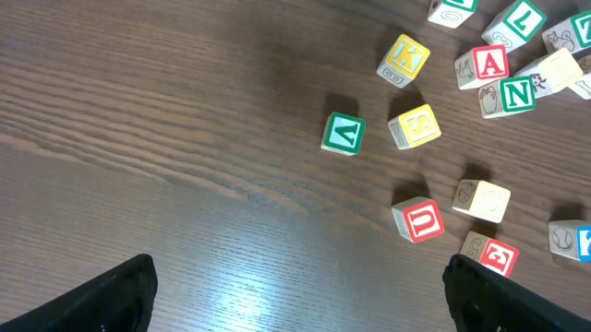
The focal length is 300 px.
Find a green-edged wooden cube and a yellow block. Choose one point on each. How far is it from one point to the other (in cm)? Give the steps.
Green-edged wooden cube: pixel (345, 125), depth ≈ 25.7 cm
Yellow block: pixel (407, 56), depth ≈ 26.0 cm
Gap across the image ≈ 8.2 cm
Depth gap = 26.0 − 25.7 = 0.3 cm
Straight-line distance = √(gap across the image² + depth gap²) = √(8.2² + 0.3²) = 8.2 cm
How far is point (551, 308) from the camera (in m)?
0.063
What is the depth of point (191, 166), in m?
0.284
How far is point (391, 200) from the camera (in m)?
0.287
